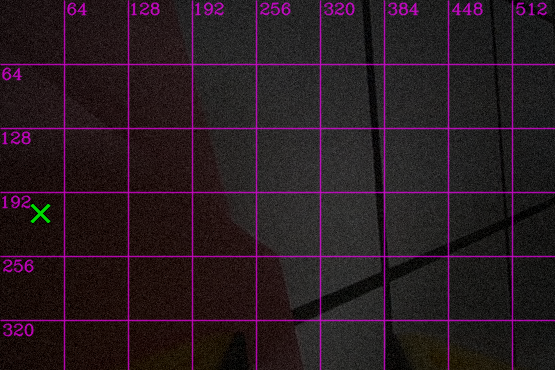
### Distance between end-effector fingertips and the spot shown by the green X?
approximately 5.1 cm

